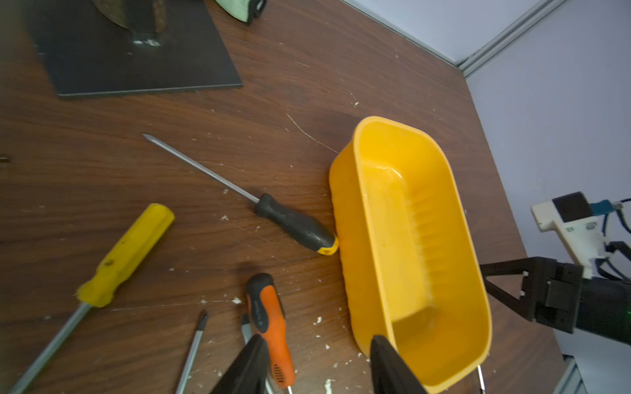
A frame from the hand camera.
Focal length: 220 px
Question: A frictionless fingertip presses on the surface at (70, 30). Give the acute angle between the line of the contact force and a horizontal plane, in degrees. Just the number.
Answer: 89

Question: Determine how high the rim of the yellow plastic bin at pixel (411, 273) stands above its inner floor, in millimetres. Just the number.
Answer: 59

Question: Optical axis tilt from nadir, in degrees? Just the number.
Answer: 36

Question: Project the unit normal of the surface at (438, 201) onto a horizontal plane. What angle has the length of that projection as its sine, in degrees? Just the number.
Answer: 81

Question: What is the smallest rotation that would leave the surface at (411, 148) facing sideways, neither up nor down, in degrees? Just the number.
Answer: 9

